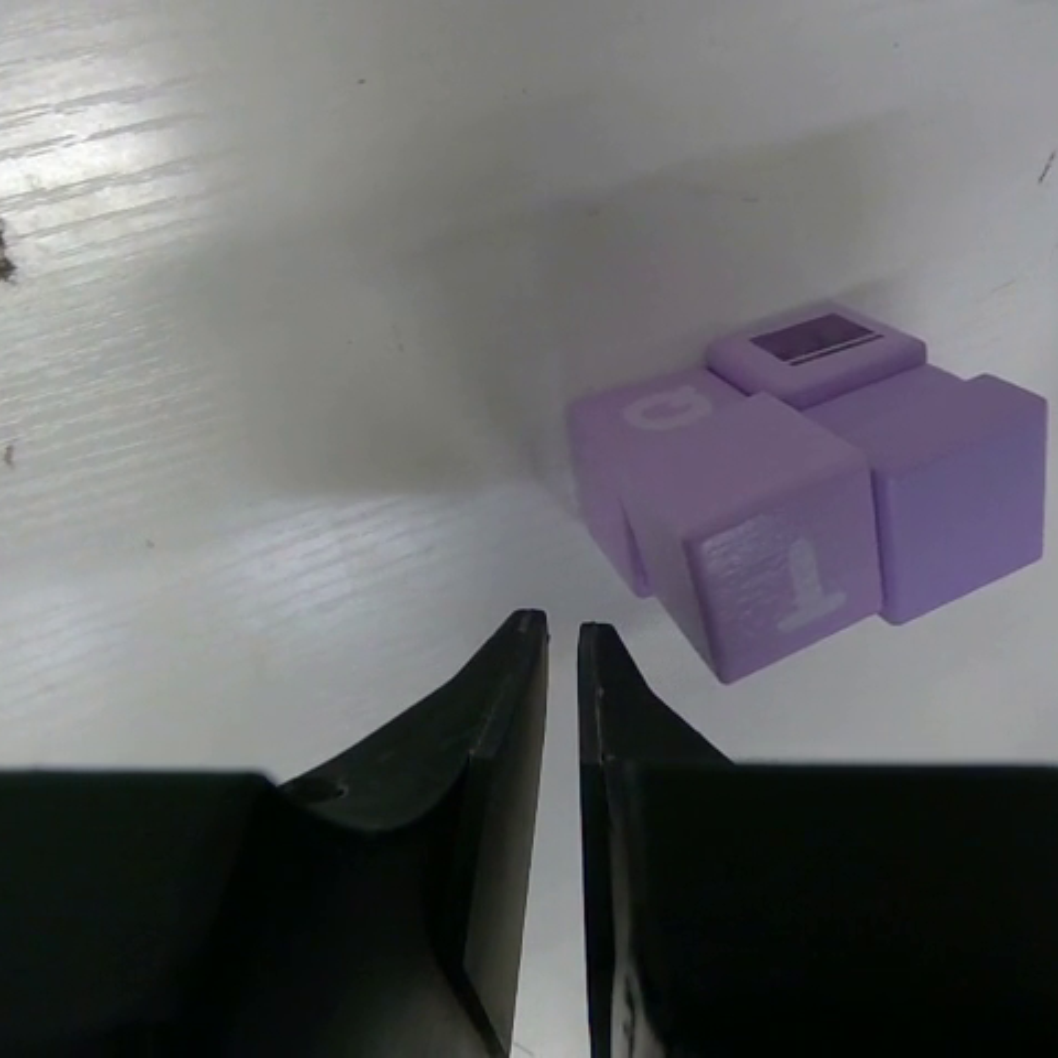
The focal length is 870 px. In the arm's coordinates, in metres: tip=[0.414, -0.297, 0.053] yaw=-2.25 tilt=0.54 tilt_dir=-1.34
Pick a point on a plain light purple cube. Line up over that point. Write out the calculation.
Plain light purple cube: pixel (957, 450)
Where the gripper would land: (506, 547)
Gap right in the image ≈ 0.054 m
Gap up in the image ≈ 0.037 m
Image right, in the arm's axes = (cos(yaw), sin(yaw)) = (cos(-2.25), sin(-2.25)) = (-0.628, -0.778)
Image up, in the arm's axes = (-sin(yaw), cos(yaw)) = (0.778, -0.628)
Move = gap right · image right + gap up · image up = 0.054 · (-0.628, -0.778) + 0.037 · (0.778, -0.628) = (-0.005, -0.065) m
Goal = tip + move = (0.414, -0.297) + (-0.005, -0.065) = (0.409, -0.362) m
Length of the move = √((-0.005)² + (-0.065)²) = 0.065 m
Lined up to begin with (within 0.02 m)? 0.065 ≥ 0.02, so no
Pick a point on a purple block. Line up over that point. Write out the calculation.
Purple block: pixel (816, 353)
Where the gripper would land: (506, 547)
Gap right in the image ≈ 0.054 m
Gap up in the image ≈ 0.041 m
Image right, in the arm's axes = (cos(yaw), sin(yaw)) = (cos(-2.25), sin(-2.25)) = (-0.628, -0.778)
Image up, in the arm's axes = (-sin(yaw), cos(yaw)) = (0.778, -0.628)
Move = gap right · image right + gap up · image up = 0.054 · (-0.628, -0.778) + 0.041 · (0.778, -0.628) = (-0.002, -0.068) m
Goal = tip + move = (0.414, -0.297) + (-0.002, -0.068) = (0.412, -0.365) m
Length of the move = √((-0.002)² + (-0.068)²) = 0.068 m
Lined up to begin with (within 0.02 m)? 0.068 ≥ 0.02, so no
